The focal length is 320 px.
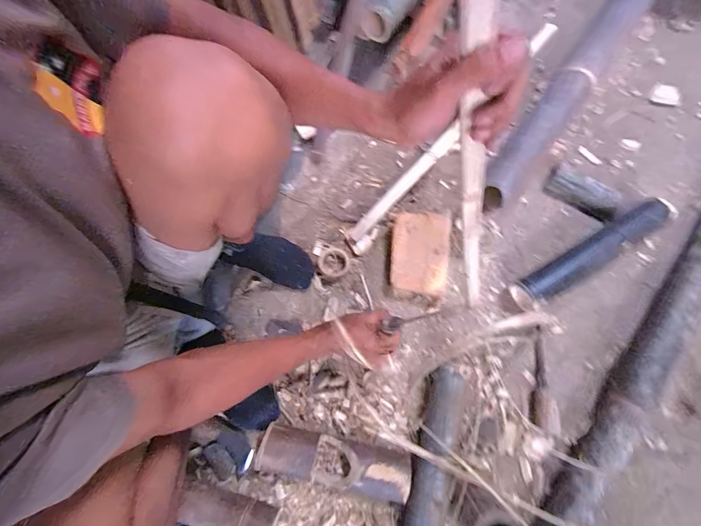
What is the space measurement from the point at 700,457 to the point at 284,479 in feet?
2.790

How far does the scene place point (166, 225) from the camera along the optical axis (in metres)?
0.332

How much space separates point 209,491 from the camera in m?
0.587

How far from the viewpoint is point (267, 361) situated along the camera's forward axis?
436mm

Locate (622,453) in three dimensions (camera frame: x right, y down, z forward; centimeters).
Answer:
(47.9, 33.4, 55.6)

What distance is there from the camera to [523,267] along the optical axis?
26.71 inches

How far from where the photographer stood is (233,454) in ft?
2.028

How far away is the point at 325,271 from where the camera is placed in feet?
2.280

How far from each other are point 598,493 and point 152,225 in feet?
2.579

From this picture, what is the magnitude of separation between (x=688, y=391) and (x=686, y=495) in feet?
0.679

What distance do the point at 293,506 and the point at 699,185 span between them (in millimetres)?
1106

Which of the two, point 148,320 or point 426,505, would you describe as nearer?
point 148,320

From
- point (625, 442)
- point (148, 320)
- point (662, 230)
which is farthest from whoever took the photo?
point (662, 230)

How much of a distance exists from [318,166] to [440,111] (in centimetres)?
51.9

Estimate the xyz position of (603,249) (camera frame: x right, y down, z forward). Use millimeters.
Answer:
(516, -30, 642)

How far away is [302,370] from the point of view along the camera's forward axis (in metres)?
0.652

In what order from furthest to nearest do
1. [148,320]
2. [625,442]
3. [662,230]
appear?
[662,230], [625,442], [148,320]

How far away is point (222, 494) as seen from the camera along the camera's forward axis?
1.930ft

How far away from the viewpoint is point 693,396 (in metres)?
0.656

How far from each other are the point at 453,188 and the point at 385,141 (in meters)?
0.197

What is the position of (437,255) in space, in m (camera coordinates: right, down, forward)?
(0.177, -0.016, 0.646)

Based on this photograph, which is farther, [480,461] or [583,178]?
[583,178]

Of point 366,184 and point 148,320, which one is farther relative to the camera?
point 366,184
